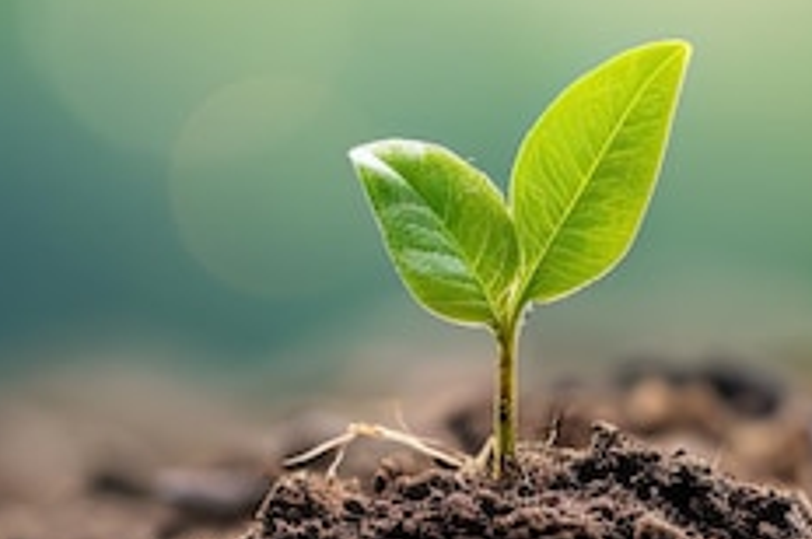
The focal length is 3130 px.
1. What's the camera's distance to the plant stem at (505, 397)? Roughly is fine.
Maybe 350 mm.
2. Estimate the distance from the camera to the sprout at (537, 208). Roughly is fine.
The depth is 351 mm.
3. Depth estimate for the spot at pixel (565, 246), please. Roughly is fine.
Roughly 351 mm from the viewpoint.
